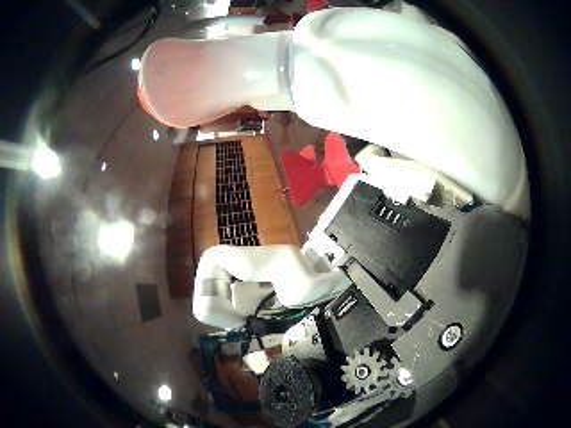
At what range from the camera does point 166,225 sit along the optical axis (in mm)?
2440

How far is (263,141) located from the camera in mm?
4032

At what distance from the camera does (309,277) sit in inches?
9.39

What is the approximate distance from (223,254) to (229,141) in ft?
14.669

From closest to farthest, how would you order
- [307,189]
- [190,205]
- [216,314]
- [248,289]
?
[216,314] < [248,289] < [307,189] < [190,205]

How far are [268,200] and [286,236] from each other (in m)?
0.982

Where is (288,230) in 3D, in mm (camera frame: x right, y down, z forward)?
(85, 485, 3128)

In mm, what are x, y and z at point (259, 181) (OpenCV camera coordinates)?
(-653, -765, 3502)

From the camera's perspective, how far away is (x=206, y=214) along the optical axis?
2816 mm

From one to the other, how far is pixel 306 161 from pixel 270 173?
264.4cm

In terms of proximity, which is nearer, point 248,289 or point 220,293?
point 220,293

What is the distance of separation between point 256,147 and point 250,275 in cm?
425.5

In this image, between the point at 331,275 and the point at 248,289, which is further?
the point at 248,289

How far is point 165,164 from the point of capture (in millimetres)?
2503

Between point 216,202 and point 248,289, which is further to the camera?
point 216,202

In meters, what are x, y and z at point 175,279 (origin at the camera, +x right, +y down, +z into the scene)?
(-2.201, 1.401, 2.082)

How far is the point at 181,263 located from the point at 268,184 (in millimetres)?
2754

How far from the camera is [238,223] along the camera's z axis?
295.3 cm

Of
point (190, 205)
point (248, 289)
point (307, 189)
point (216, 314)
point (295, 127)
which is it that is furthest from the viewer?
point (190, 205)

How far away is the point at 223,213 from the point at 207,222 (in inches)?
16.35

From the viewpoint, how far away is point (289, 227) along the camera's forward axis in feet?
10.408

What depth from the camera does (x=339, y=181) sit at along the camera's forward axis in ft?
3.322

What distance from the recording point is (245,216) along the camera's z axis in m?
3.059
